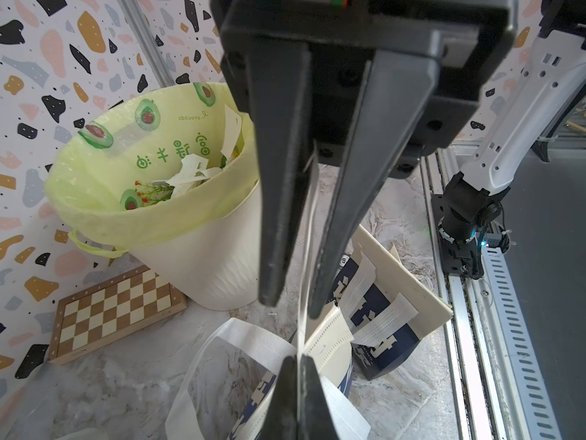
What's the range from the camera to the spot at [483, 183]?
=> 15.3 inches.
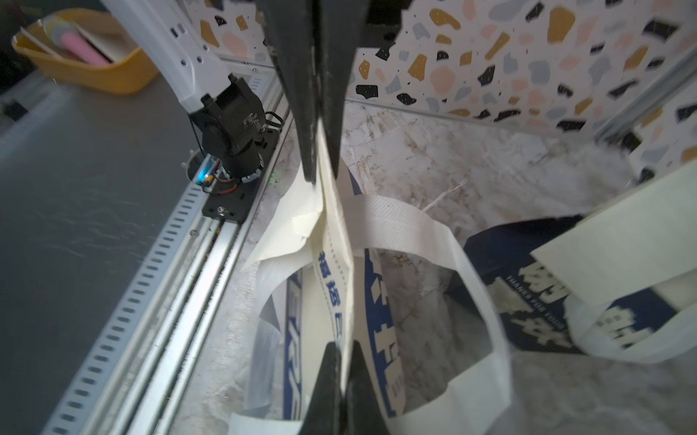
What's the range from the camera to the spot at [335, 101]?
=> 3.6 inches.
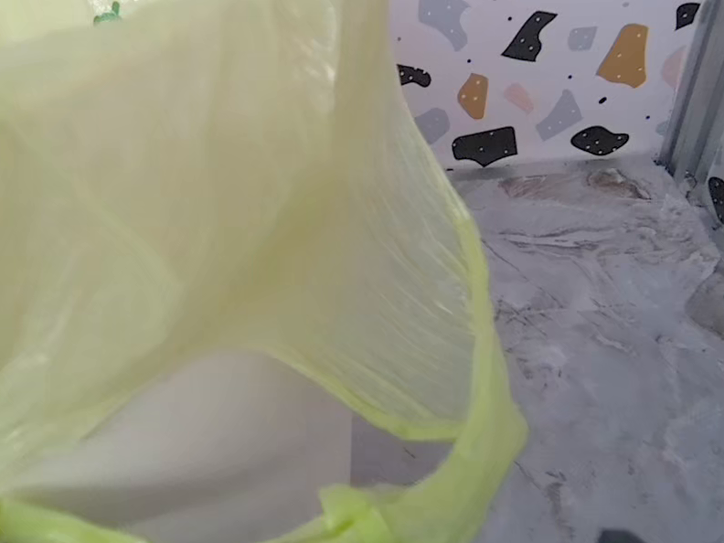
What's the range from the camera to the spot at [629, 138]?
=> 22.5 inches.
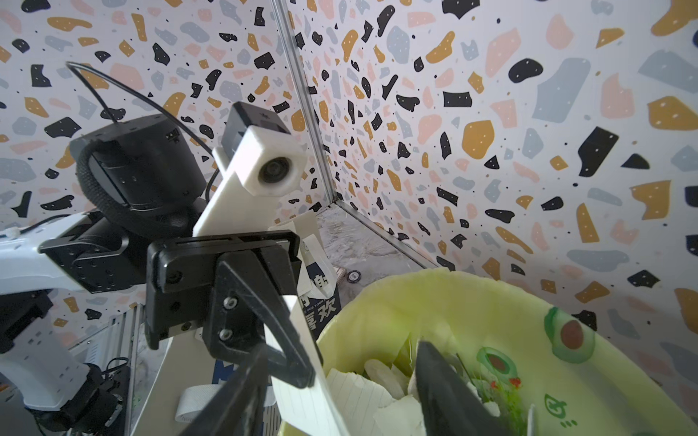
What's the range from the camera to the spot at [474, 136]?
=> 16.2 inches.
